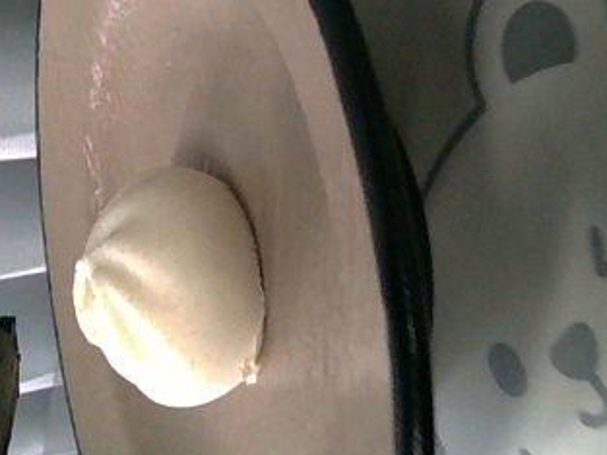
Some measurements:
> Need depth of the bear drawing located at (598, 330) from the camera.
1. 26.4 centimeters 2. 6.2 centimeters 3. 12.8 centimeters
3.
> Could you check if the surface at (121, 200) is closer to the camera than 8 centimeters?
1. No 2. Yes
1.
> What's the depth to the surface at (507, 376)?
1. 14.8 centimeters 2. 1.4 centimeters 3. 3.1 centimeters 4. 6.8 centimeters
1.
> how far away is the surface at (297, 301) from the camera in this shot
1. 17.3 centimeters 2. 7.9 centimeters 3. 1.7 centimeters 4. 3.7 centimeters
1.
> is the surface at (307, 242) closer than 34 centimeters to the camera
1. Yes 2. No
1.
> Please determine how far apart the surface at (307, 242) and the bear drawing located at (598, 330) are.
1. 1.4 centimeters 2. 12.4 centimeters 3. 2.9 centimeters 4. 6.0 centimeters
4.
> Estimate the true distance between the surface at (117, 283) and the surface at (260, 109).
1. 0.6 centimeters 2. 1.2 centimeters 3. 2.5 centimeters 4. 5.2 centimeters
4.
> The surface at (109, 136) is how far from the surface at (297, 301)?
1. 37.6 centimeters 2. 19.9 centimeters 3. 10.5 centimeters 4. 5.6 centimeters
3.
